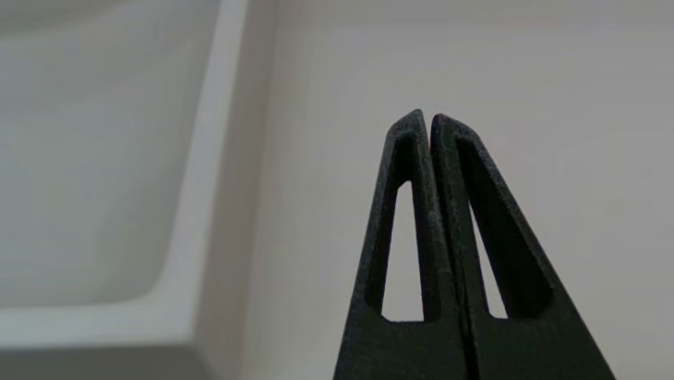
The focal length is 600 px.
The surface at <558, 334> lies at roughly 3 in from the camera.
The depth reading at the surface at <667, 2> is 15 in.
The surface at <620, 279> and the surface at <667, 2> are 9 in apart.
